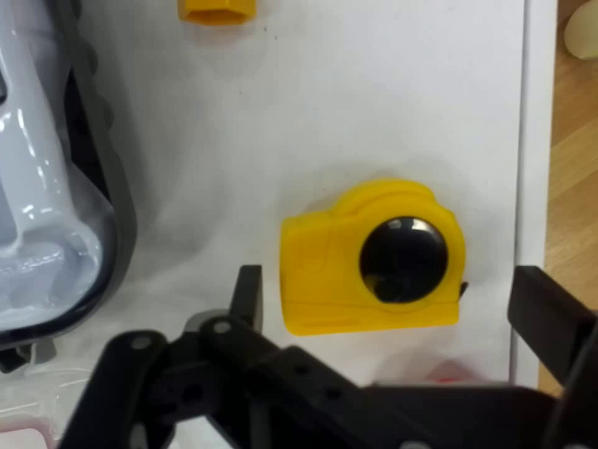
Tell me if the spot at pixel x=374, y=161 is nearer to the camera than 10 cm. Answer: No.
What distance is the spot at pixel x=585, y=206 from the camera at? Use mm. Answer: 272 mm.
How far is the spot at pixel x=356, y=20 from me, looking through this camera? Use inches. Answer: 7 in.
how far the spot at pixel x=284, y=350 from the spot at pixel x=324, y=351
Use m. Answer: 0.10 m.
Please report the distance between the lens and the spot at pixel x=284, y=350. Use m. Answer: 0.10 m.
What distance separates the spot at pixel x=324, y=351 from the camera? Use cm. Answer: 19 cm.
